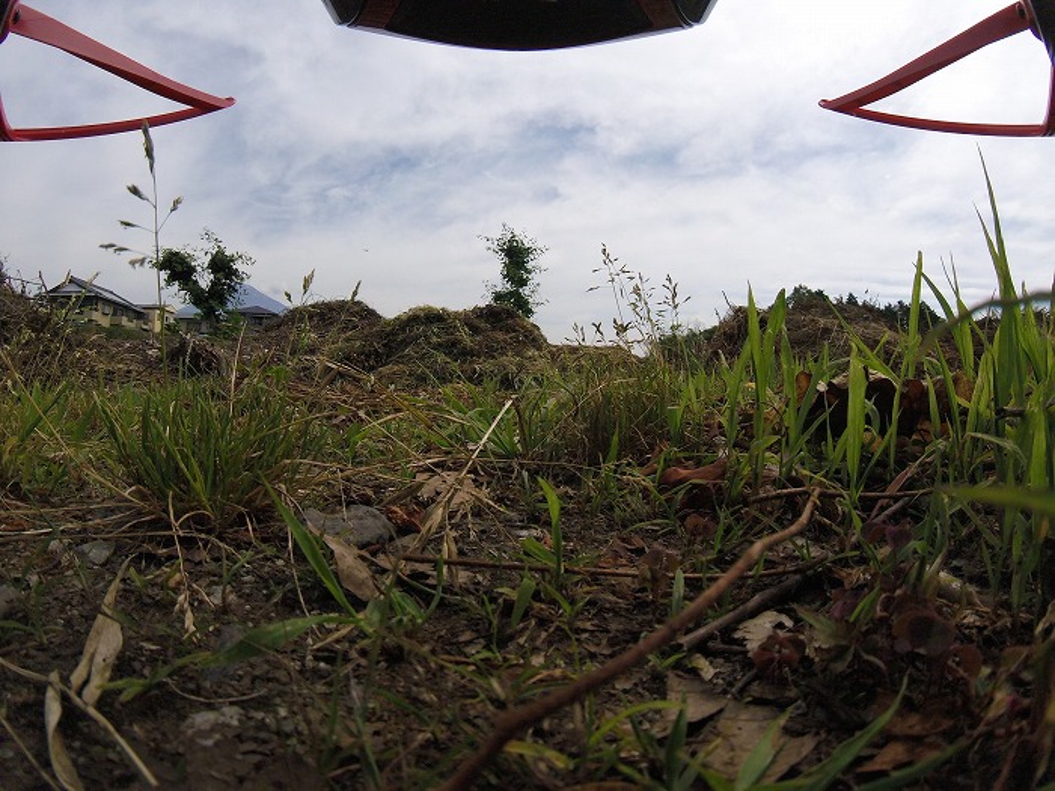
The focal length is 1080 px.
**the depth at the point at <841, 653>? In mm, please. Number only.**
568

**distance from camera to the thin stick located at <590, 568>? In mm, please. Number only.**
693

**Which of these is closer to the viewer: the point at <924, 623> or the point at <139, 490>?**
point at <924, 623>

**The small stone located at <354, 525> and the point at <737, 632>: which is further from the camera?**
small stone located at <354, 525>

